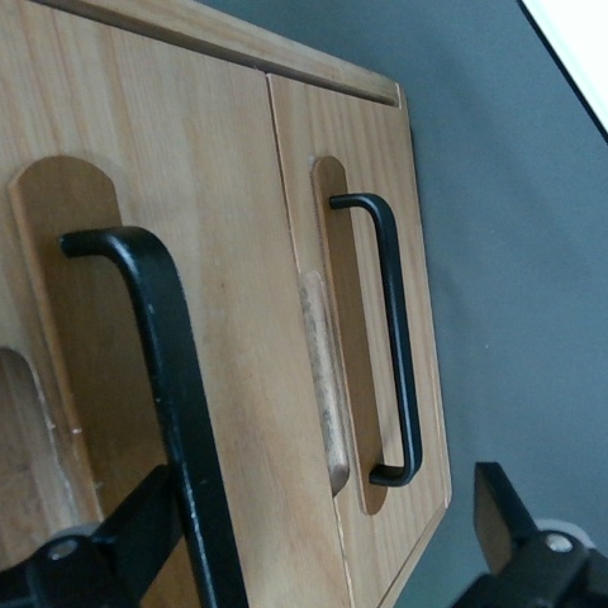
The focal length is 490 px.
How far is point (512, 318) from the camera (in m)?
0.367
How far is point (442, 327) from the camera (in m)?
0.399
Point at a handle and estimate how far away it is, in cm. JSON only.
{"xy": [145, 265], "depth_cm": 12.8}
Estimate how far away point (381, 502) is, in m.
0.306
